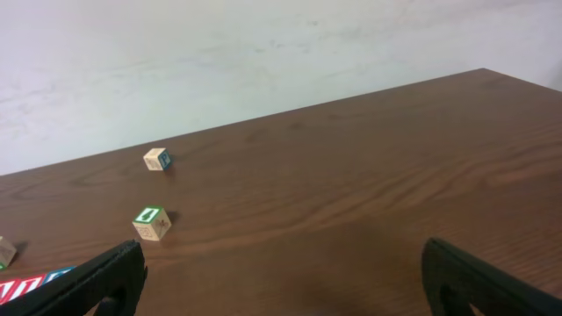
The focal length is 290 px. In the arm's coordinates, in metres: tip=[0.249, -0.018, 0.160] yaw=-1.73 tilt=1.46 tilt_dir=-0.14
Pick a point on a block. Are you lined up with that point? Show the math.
Block: at (151, 223)
Going straight down, the gripper lands: below the image
Offset right in the image ≈ -0.186 m
Offset up in the image ≈ 0.189 m
Image right, in the arm's axes = (cos(yaw), sin(yaw)) = (cos(-1.73), sin(-1.73)) = (-0.159, -0.987)
Image up, in the arm's axes = (-sin(yaw), cos(yaw)) = (0.987, -0.159)
Move = offset right × image right + offset up × image up = -0.186 × (-0.159, -0.987) + 0.189 × (0.987, -0.159) = (0.216, 0.154) m
Goal = tip + move = (0.249, -0.018) + (0.216, 0.154) = (0.465, 0.136) m
Length of the move = √(0.216² + 0.154²) = 0.265 m
Lined up (within 0.02 m)? 0.265 ≥ 0.02, so no
